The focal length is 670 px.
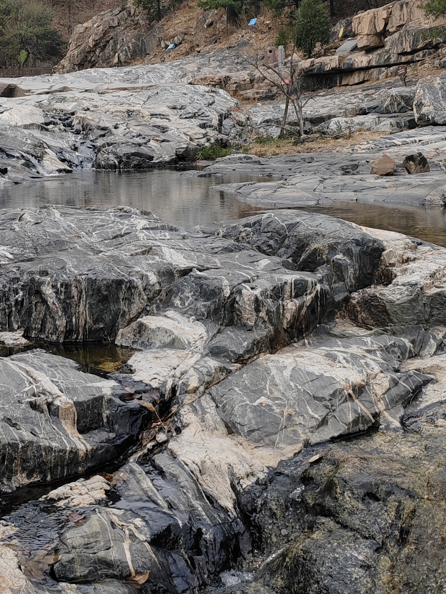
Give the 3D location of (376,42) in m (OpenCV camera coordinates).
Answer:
(7.36, -12.16, 31.11)

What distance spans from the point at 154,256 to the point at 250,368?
259cm

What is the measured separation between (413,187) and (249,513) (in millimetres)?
11135

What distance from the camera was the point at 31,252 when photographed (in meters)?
8.38

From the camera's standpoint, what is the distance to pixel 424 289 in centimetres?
733

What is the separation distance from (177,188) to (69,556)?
15.0 metres

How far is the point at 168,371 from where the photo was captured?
20.1ft

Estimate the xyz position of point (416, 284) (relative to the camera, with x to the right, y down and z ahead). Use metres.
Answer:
(2.05, -0.18, 7.44)

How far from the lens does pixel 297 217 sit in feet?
30.7

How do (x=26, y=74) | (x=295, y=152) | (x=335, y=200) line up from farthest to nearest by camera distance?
(x=26, y=74), (x=295, y=152), (x=335, y=200)

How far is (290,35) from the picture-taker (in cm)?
3599

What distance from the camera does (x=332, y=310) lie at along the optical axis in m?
7.47

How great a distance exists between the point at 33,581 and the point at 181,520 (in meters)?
1.02

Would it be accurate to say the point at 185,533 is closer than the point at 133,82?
Yes

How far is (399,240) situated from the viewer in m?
8.72

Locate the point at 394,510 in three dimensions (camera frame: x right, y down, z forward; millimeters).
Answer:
(1040, 1272, 4533)

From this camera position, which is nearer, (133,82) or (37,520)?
(37,520)

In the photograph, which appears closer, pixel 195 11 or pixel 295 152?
pixel 295 152

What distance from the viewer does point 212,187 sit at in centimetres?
1810

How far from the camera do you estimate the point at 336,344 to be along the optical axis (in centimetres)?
662

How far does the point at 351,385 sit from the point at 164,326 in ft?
6.61

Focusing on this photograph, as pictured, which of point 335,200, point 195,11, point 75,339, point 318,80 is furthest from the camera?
point 195,11

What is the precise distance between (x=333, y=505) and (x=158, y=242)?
488cm
